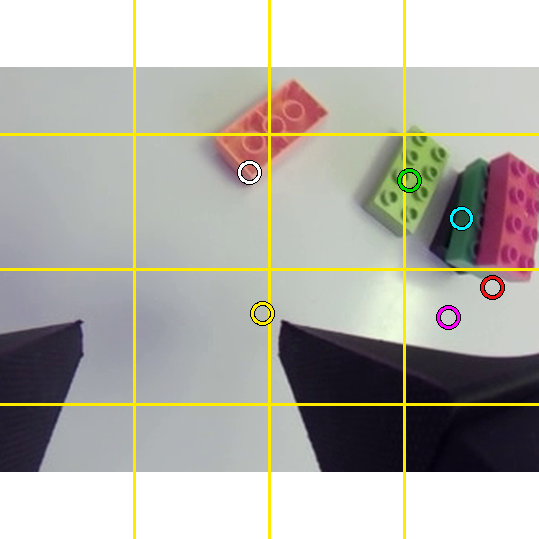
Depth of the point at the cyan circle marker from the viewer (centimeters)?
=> about 20.3 cm
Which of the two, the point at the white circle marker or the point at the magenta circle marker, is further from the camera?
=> the point at the magenta circle marker
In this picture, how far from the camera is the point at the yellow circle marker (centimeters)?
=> about 21.5 cm
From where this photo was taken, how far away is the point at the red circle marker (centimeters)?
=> about 23.4 cm
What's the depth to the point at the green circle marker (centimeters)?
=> about 20.6 cm
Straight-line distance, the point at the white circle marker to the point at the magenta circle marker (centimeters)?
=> about 15.8 cm
